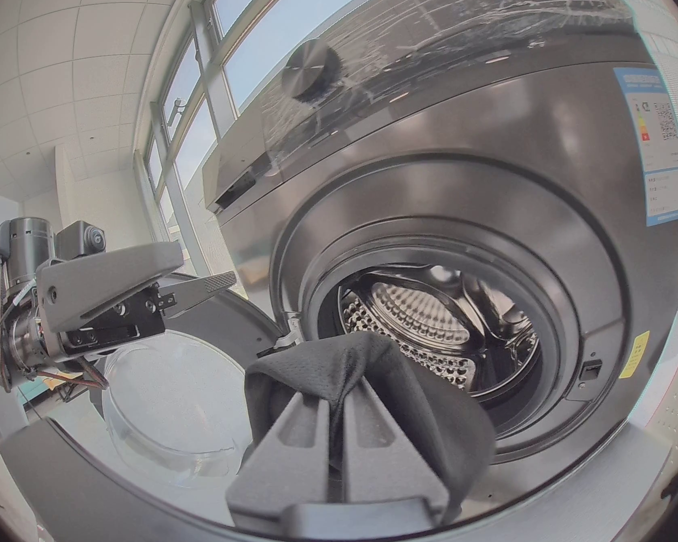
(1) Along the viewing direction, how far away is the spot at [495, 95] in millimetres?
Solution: 87
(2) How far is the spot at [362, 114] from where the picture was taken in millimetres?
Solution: 138
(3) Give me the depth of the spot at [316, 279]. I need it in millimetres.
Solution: 256
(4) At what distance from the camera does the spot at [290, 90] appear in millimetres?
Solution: 143
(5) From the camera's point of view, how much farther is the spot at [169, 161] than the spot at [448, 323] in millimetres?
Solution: 1448
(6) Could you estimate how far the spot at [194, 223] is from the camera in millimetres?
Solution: 2151
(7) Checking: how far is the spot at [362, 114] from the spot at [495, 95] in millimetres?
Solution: 97
